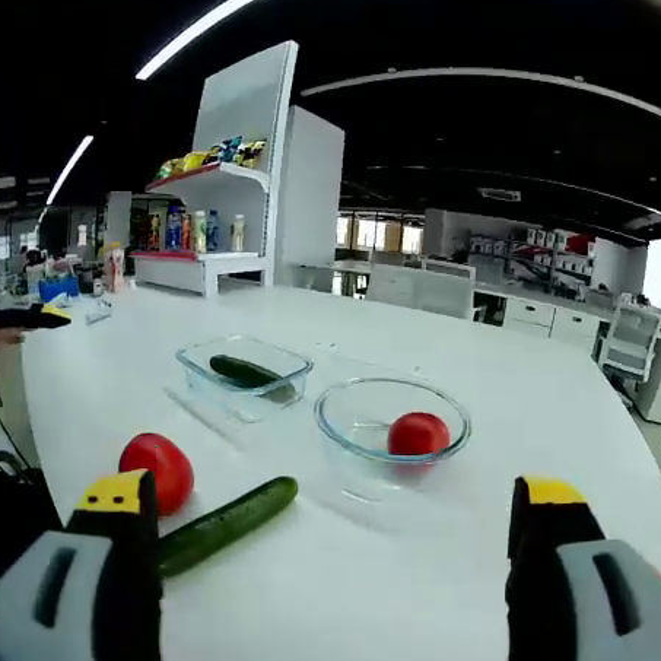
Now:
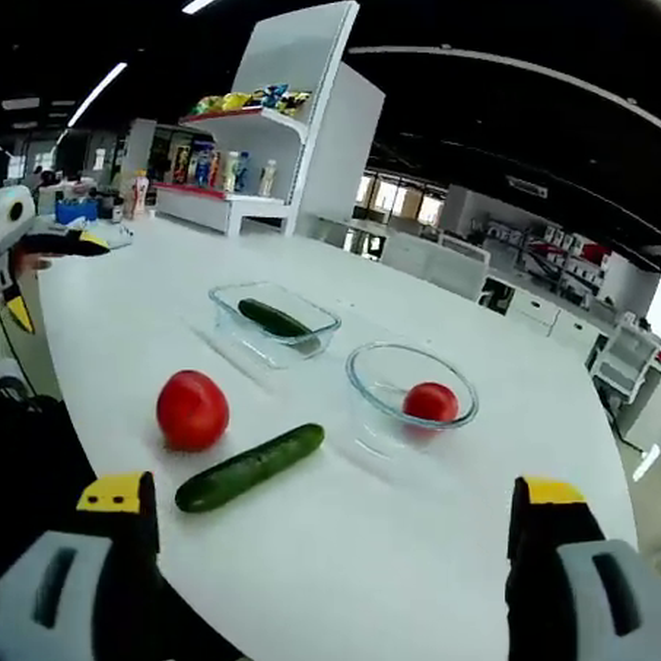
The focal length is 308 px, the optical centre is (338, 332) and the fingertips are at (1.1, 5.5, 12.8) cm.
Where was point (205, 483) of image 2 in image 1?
[167, 548]
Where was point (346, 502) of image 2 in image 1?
[328, 558]
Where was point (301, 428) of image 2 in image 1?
[270, 482]
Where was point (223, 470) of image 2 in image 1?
[185, 533]
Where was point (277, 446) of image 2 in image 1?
[242, 504]
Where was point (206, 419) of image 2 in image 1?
[166, 481]
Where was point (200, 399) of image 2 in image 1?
[154, 461]
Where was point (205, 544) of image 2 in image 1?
[173, 607]
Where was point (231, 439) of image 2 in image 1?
[199, 501]
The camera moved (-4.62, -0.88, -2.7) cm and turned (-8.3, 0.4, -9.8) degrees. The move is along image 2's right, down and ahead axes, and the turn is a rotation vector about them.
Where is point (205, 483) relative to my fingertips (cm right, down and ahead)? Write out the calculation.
In image 1: (167, 548)
Lens distortion: too large to triangulate
Estimated depth ≈ 20.2 cm
Right of the camera ≈ -10.4 cm
Down from the camera ≈ 11.8 cm
From the fingertips = (right, down, depth) - fingertips = (-10.4, 11.8, 20.2) - (1.1, 5.5, 12.8) = (-11.5, 6.3, 7.4) cm
Is that point where the fingertips would close? no
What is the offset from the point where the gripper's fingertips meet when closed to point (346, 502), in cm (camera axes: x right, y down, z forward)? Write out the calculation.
In image 1: (328, 558)
Lens distortion: too large to triangulate
Estimated depth ≈ 25.1 cm
Right of the camera ≈ 0.7 cm
Down from the camera ≈ 15.6 cm
From the fingertips = (right, down, depth) - fingertips = (0.7, 15.6, 25.1) - (1.1, 5.5, 12.8) = (-0.4, 10.1, 12.3) cm
Is that point where the fingertips would close? no
